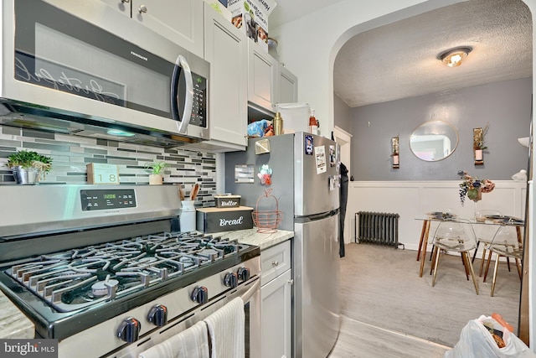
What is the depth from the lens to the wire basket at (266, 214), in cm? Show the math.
Opposite edges: (264, 189), (276, 231)
Actual size parallel to the image plane ≈ 26.7 cm
Apparent size = √((276 - 264)² + (231 - 189)²) = 44 px
Focal length ≈ 250 px
Depth = focal length × actual size / apparent size = 250 × 26.7 / 44 = 151.7 cm
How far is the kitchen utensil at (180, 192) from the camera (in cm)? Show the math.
Opposite edges: (179, 184), (182, 200)
Actual size parallel to the image plane ≈ 10.2 cm
Apparent size = √((182 - 179)² + (200 - 184)²) = 16 px
Depth = focal length × actual size / apparent size = 250 × 10.2 / 16 = 159.4 cm
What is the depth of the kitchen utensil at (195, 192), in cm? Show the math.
Opposite edges: (197, 183), (192, 200)
Actual size parallel to the image plane ≈ 11.1 cm
Apparent size = √((197 - 192)² + (200 - 183)²) = 18 px
Depth = focal length × actual size / apparent size = 250 × 11.1 / 18 = 154.2 cm
